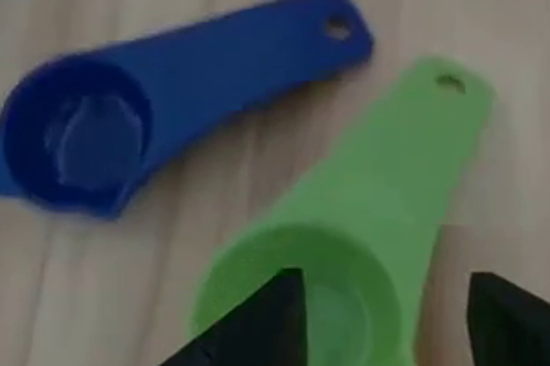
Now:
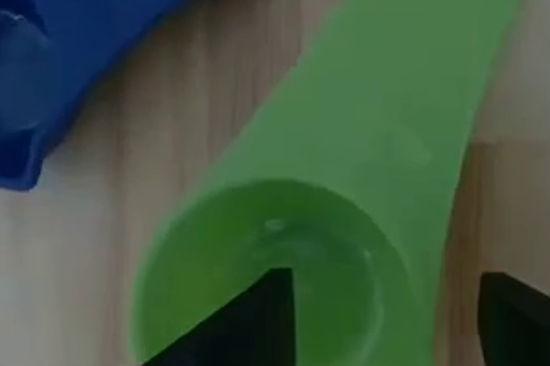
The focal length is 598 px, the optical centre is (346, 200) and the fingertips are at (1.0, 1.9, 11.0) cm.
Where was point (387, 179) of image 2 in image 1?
[393, 225]
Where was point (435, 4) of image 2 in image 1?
[425, 128]
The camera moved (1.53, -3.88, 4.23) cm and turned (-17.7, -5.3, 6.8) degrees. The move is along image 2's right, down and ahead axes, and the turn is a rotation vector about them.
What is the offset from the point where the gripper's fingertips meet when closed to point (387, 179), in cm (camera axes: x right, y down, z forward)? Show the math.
Same point in image 1: (393, 225)
Lens distortion: small
With the camera's turn undone = (393, 225) rotated by (17.7, 5.3, -6.8) degrees = (444, 26)
Shift in y = 26 - 179 = -153 px
Pixels from centre = 26 - 200 = -174 px
Depth = (focal length * move down - pixels from centre * move ahead) / shift = (598 * (-3.88) - (-174) * 4.23) / (-153) = (-2320.24 - (-736.02)) / (-153) = -1584.22 / (-153) = 10.4 cm
Right of the camera = (x - centre x) * depth / focal length = (387 - 346) * 10.4 / 598 = 0.7 cm
Down from the camera = (y - centre y) * depth / focal length = (179 - 200) * 10.4 / 598 = -0.4 cm
Offset = (right, down, depth) - fingertips = (0.7, -0.4, 10.4) - (1.0, 1.9, 11.0) = (-0.3, -2.3, -0.6) cm
Between the fingers? no
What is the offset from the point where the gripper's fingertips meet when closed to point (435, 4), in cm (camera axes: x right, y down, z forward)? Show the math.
Same point in image 1: (425, 128)
Lens distortion: small
With the camera's turn undone = (425, 128) rotated by (17.7, 5.3, -6.8) degrees = (471, -90)
Shift in y = -90 - 4 = -94 px
Pixels from centre = -90 - 200 = -290 px
Depth = (focal length * move down - pixels from centre * move ahead) / shift = (598 * (-3.88) - (-290) * 4.23) / (-94) = (-2320.24 - (-1226.7)) / (-94) = -1093.54 / (-94) = 11.6 cm
Right of the camera = (x - centre x) * depth / focal length = (435 - 346) * 11.6 / 598 = 1.7 cm
Down from the camera = (y - centre y) * depth / focal length = (4 - 200) * 11.6 / 598 = -3.8 cm
Offset = (right, down, depth) - fingertips = (1.7, -3.8, 11.6) - (1.0, 1.9, 11.0) = (0.7, -5.7, 0.6) cm
Between the fingers? no
